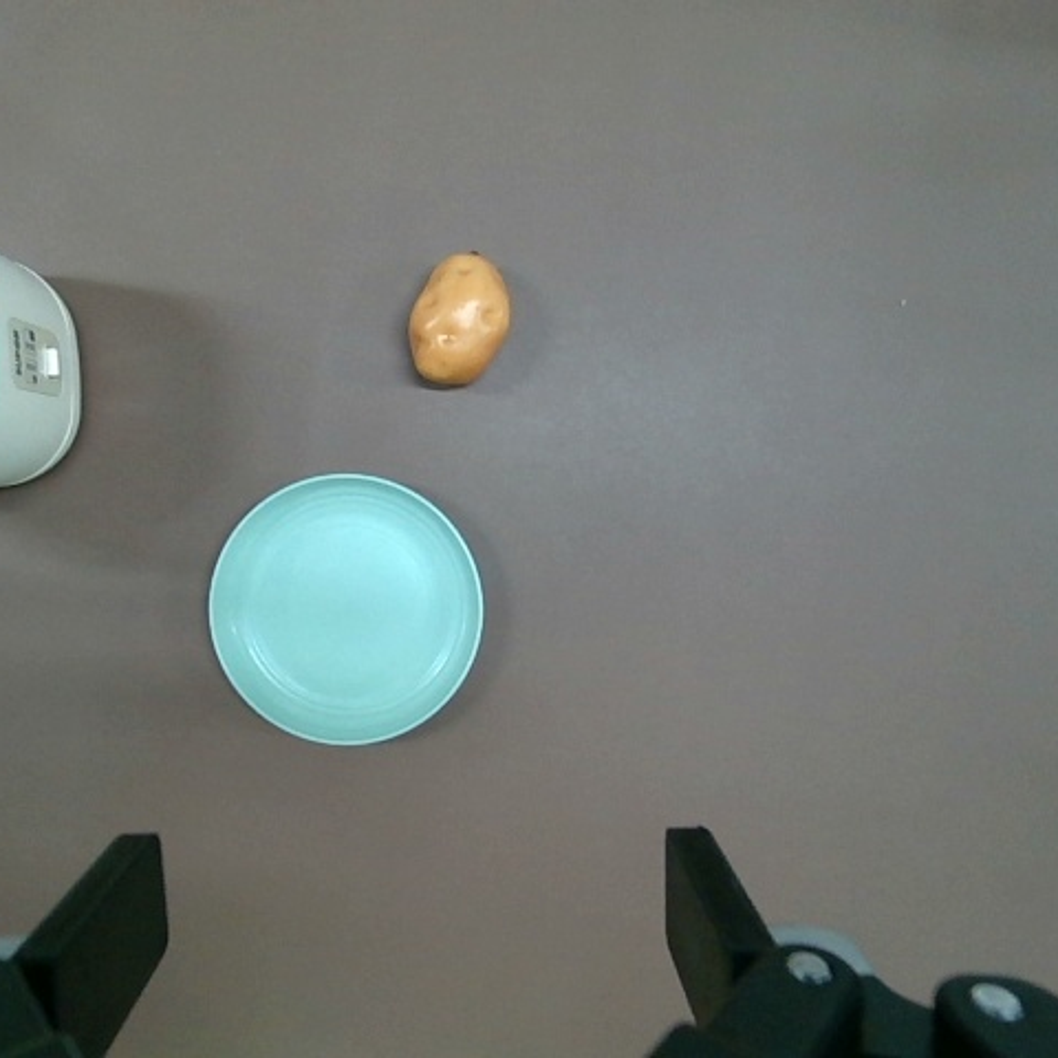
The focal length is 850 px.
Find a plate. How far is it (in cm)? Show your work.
Pixel: (347, 607)
Edges: (208, 610), (483, 610)
Apparent span = 483 − 208 = 275 px
True span ≈ 20.0 cm
Distance from the camera = focal length × true span ÷ apparent span = 850 × 20.0 ÷ 275 = 61.8 cm
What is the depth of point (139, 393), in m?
0.63
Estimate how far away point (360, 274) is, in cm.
62.7
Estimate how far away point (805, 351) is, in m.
0.64
